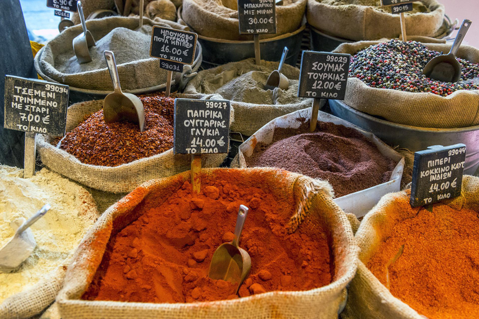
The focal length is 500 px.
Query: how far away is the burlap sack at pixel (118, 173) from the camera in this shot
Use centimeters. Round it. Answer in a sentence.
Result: It's 126 cm away.
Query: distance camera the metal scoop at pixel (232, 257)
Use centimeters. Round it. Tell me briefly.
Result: 112 cm from the camera.
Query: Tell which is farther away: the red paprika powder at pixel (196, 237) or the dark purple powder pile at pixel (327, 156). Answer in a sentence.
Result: The dark purple powder pile lies farther out.
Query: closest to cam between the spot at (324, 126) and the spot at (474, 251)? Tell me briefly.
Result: the spot at (474, 251)
